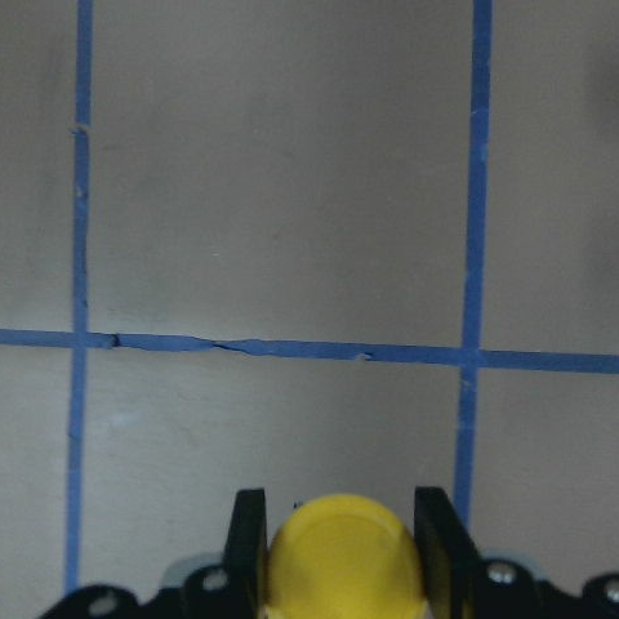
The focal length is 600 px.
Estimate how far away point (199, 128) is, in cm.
36.0
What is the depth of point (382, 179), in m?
0.343
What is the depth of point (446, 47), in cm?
33.3
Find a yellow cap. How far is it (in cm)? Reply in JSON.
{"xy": [342, 555], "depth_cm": 14.1}
